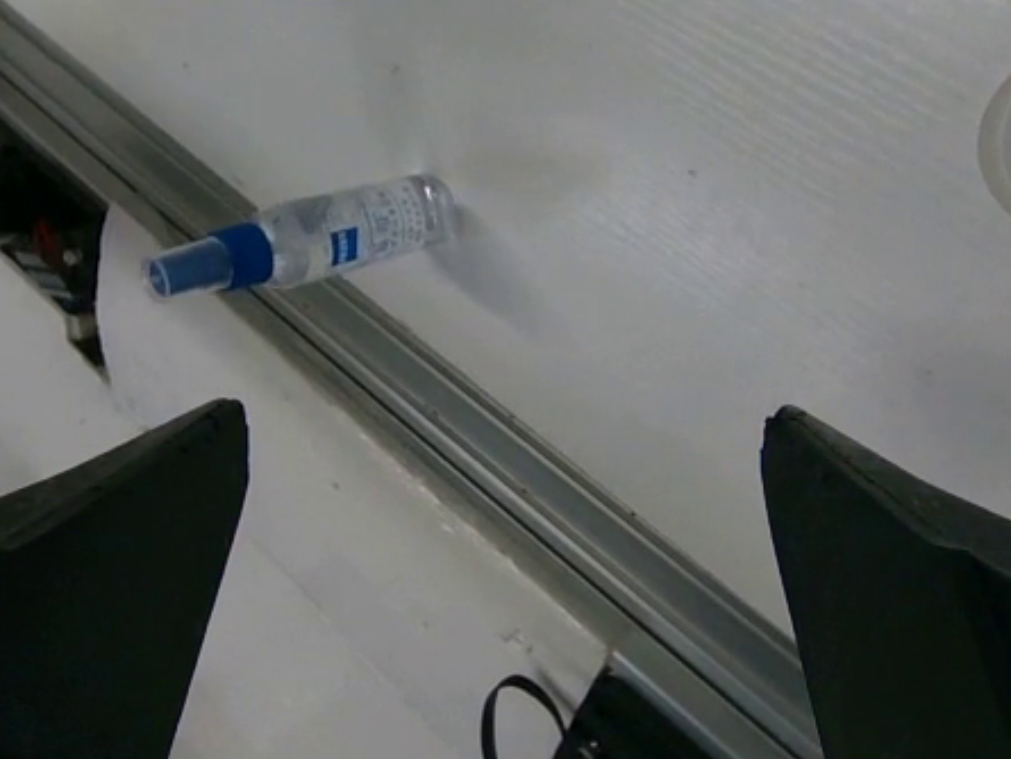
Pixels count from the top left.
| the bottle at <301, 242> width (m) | 0.029 |
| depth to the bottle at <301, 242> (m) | 0.325 |
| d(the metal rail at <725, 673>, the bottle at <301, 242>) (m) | 0.239 |
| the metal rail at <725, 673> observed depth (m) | 0.359 |
